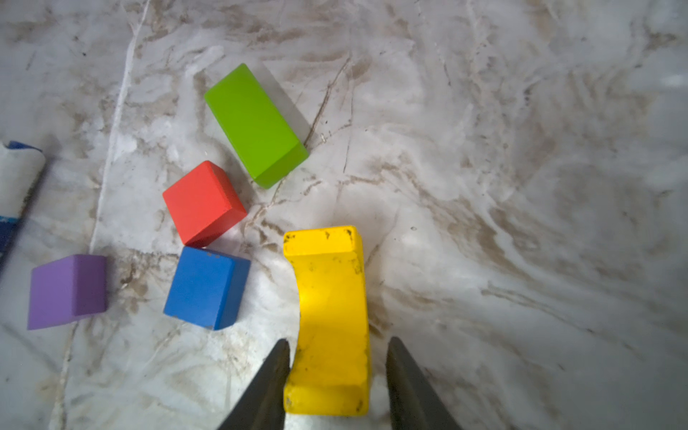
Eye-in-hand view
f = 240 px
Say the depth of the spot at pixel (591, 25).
The spot at pixel (591, 25) sits about 12.0cm away.

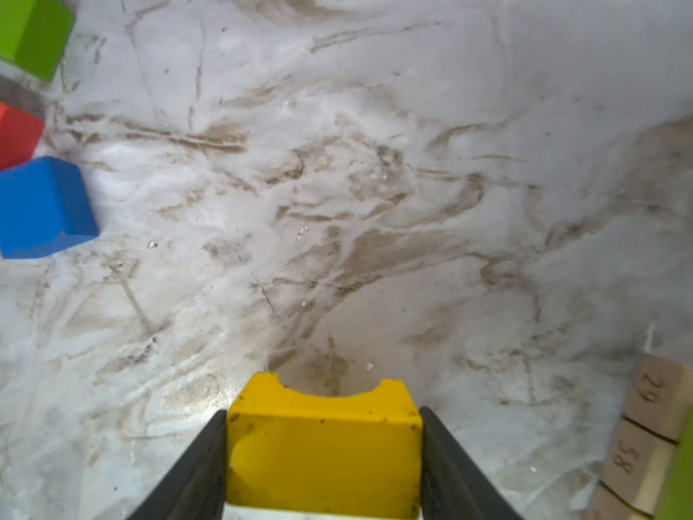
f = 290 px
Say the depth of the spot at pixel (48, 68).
The spot at pixel (48, 68) sits about 11.2cm away.

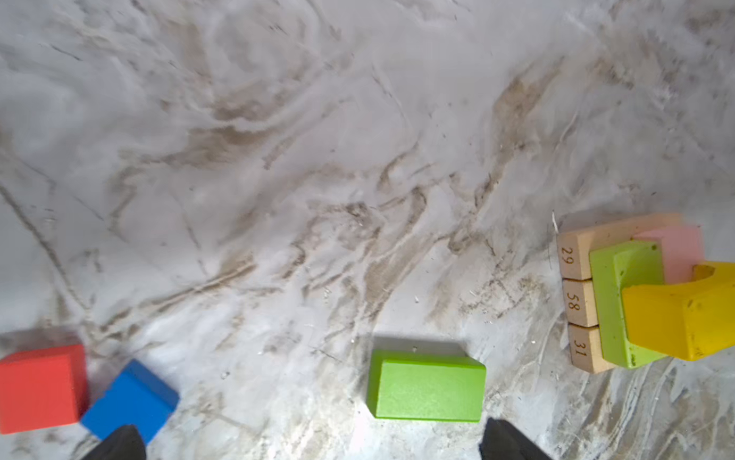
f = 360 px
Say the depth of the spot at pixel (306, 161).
The spot at pixel (306, 161) sits about 18.6cm away.

